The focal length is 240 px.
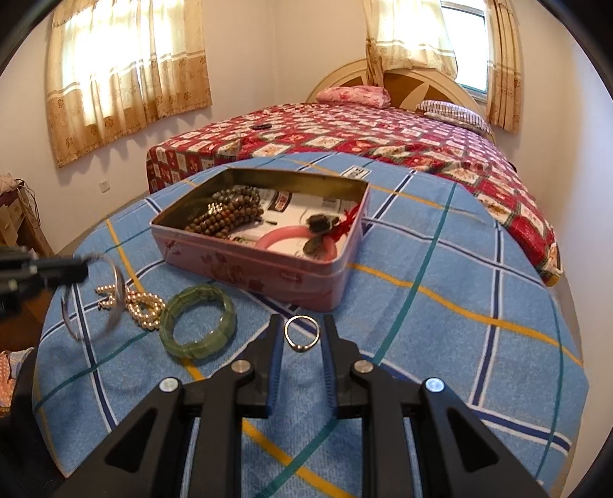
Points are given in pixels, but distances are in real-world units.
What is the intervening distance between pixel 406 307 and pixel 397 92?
2.35 metres

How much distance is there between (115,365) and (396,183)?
40.4 centimetres

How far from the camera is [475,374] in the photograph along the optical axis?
113 millimetres

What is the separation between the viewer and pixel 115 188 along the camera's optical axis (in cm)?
144.6

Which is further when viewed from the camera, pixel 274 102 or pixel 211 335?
pixel 274 102

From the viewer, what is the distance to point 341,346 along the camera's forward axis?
0.290 ft

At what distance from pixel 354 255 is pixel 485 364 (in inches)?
5.67

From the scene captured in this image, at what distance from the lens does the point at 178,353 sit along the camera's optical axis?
0.450ft

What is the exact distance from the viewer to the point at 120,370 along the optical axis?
0.12m

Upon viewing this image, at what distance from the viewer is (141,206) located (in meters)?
0.31

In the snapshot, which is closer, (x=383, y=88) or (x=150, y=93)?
(x=150, y=93)

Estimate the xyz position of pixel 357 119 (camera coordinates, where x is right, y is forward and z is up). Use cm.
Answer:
(25.8, 104.9, 65.9)

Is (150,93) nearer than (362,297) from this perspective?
No

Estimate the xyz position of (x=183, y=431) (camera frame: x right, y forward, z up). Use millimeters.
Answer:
(-36, 47, -54)

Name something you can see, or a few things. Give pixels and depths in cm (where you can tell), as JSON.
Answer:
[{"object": "green jade-coloured bracelet", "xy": [196, 327]}, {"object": "bed", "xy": [383, 129]}, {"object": "bench", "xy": [460, 307], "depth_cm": 15.9}, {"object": "small silver ring", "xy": [302, 332]}, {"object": "pearl necklace", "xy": [132, 303]}, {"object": "pink bangle", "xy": [294, 238]}]

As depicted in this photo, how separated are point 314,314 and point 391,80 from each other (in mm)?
2400

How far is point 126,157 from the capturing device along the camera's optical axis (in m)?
1.43

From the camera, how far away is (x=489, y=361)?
11.6 cm
